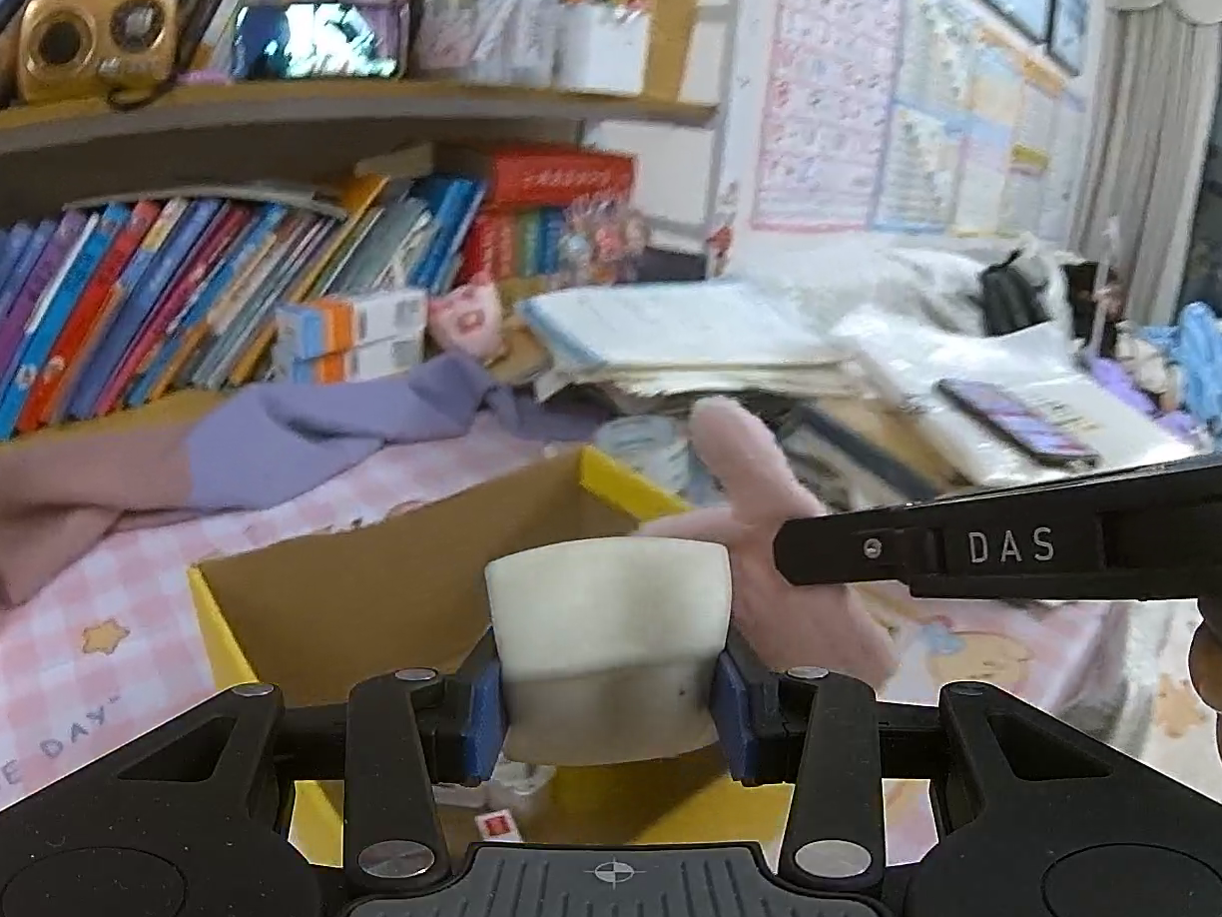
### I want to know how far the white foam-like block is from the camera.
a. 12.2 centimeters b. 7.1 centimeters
a

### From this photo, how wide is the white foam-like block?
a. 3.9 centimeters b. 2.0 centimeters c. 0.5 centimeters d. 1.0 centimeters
a

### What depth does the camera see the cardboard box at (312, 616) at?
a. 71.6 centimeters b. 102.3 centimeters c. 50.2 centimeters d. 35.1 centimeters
d

